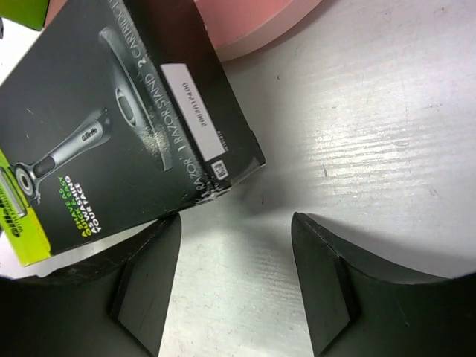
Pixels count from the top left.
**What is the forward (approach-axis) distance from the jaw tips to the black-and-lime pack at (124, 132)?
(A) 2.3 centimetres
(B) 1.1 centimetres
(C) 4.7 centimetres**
B

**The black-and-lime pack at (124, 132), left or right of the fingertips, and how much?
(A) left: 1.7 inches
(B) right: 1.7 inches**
A

